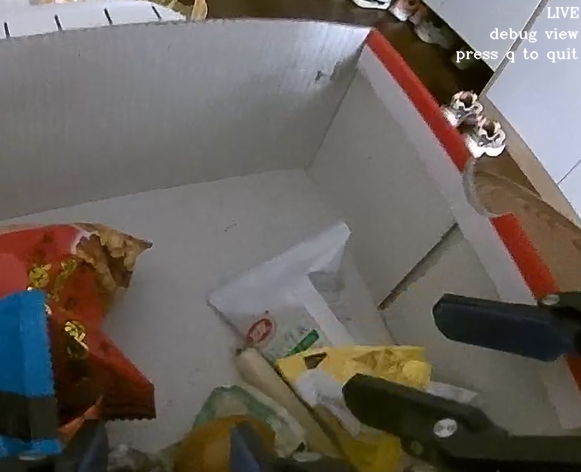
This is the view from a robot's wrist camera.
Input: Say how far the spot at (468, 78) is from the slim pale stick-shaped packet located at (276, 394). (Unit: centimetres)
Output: 199.2 centimeters
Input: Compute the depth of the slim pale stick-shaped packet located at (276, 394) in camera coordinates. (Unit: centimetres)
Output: 23.3 centimeters
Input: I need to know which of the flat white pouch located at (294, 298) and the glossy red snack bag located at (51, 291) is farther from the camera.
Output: the flat white pouch
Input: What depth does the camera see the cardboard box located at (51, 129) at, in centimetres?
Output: 22.2 centimeters
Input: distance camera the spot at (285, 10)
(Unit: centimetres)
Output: 191.5 centimeters
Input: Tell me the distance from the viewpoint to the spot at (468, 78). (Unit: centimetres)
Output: 197.0 centimeters
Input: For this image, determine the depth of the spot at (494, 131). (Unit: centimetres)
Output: 167.5 centimeters
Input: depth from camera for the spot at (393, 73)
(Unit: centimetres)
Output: 25.3 centimeters
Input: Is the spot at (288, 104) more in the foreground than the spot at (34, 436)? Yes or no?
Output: no
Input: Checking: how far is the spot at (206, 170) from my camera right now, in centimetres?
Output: 29.4 centimeters
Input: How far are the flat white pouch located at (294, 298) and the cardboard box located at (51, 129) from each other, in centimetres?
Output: 13.0 centimeters
